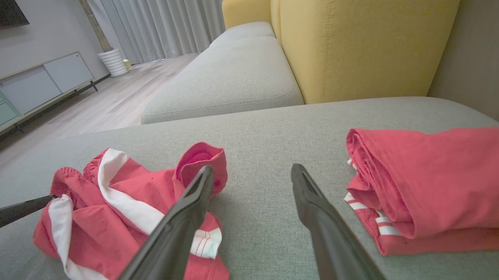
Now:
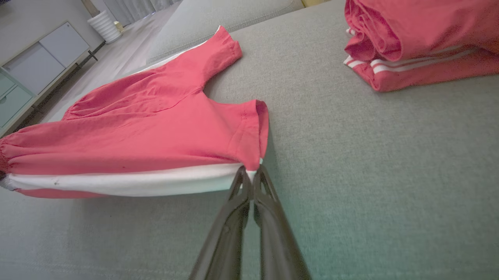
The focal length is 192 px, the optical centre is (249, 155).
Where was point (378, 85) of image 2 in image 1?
[385, 251]
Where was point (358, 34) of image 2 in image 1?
[361, 176]
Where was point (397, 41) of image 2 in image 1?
[409, 216]
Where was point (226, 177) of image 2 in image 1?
out of view
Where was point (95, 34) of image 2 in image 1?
[102, 67]
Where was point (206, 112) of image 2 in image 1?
hidden
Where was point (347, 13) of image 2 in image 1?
[348, 141]
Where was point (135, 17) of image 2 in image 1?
[145, 59]
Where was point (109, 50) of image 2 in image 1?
[111, 84]
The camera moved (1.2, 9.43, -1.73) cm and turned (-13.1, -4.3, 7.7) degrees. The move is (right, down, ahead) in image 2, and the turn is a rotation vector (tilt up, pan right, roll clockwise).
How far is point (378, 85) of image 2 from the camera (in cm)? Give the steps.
In image 1: (385, 251)
Lens distortion: small
With the camera's turn undone = (385, 251) rotated by (13.1, 4.3, -7.7) degrees = (405, 186)
Disparity in y = 186 - 85 = 101 px
Pixels from centre = 186 - 155 = 31 px
Depth = (focal length * move down - pixels from centre * move ahead) / disparity = (192 * 9.43 - 31 * (-1.73)) / 101 = (1810.56 - (-53.63)) / 101 = 1864.19 / 101 = 18.5 cm
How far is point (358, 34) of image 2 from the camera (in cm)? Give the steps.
In image 1: (361, 176)
Lens distortion: small
With the camera's turn undone = (361, 176) rotated by (13.1, 4.3, -7.7) degrees = (381, 115)
Disparity in y = 115 - 34 = 81 px
Pixels from centre = 115 - 155 = -40 px
Depth = (focal length * move down - pixels from centre * move ahead) / disparity = (192 * 9.43 - (-40) * (-1.73)) / 81 = (1810.56 - 69.2) / 81 = 1741.36 / 81 = 21.5 cm
